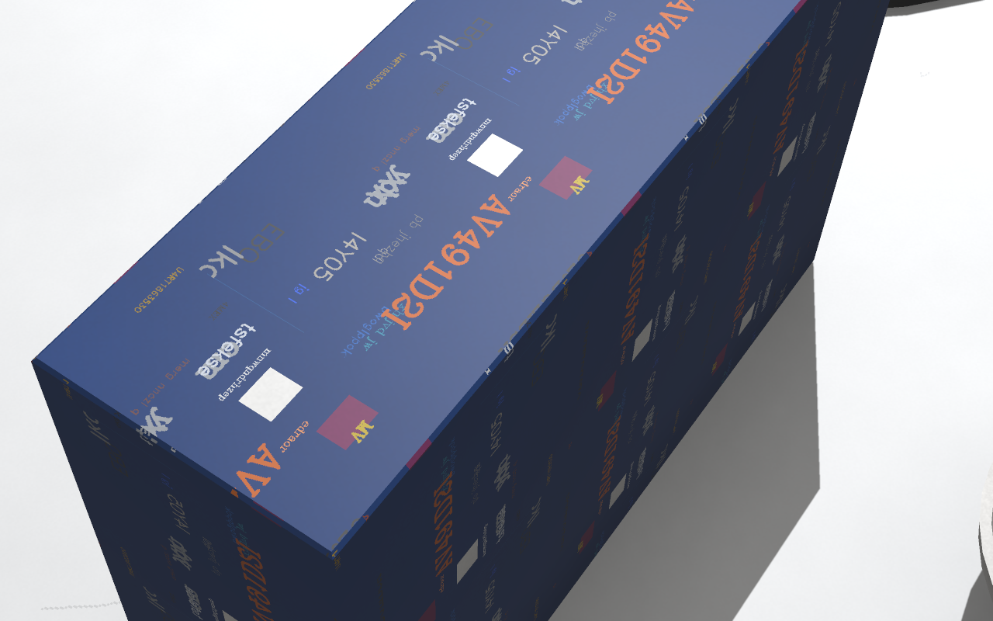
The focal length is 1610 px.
Prompt: Find the depth of pixel (764, 325). (Unit: metres)
Response: Maybe 0.477m.

Prompt: Checking: how far is pixel (629, 427) from my camera right now (metres)?
Response: I'd estimate 0.393m.

Prompt: camera distance: pixel (799, 415) less than pixel (94, 466)?
Response: No.

Prompt: Tell me which of pixel (611, 532) and pixel (614, 94) sits nearer to the lens.
Response: Pixel (614, 94), it seems.

Prompt: how far away is pixel (394, 473) from the camera in this shot
(Unit: metres)
Response: The camera is 0.269m from pixel (394, 473).

Prompt: Estimate, in the real 3D scene, the distance from pixel (614, 94) to pixel (394, 473). (Unit: metres)
Response: Close to 0.097m.

Prompt: Please estimate how far pixel (611, 532) lies from pixel (94, 466). (Unit: metres)
Response: They're about 0.173m apart.

